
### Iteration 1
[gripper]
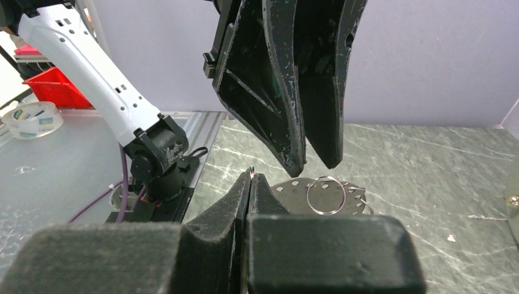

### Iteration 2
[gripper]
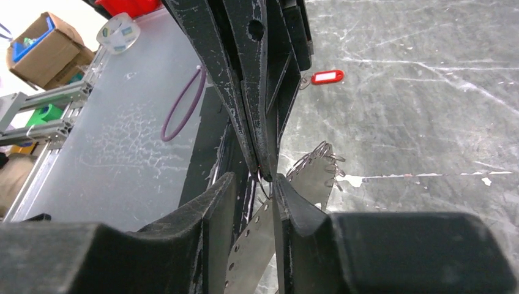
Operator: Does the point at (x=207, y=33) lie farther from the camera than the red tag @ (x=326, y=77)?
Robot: No
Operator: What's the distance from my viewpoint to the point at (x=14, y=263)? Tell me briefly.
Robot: 3.1 cm.
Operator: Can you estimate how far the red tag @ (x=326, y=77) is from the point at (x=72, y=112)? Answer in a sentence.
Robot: It comes to 64.2 cm.
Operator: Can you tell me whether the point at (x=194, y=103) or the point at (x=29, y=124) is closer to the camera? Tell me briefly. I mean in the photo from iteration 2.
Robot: The point at (x=194, y=103), it seems.
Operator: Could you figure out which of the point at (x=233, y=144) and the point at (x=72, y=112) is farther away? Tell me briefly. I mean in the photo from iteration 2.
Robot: Farther: the point at (x=72, y=112)
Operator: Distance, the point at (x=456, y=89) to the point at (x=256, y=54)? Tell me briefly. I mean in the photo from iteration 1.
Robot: 66.2 cm or so.
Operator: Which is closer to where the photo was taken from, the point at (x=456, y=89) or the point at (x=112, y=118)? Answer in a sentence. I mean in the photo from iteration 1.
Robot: That would be the point at (x=112, y=118).
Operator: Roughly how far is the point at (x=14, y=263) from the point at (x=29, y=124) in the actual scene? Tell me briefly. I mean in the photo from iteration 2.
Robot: Roughly 90.8 cm.
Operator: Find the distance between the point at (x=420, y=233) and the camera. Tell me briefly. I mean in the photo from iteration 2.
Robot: Depth: 3.2 cm.
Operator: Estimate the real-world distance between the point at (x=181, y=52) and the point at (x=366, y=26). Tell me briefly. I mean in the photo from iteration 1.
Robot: Just about 42.3 cm.
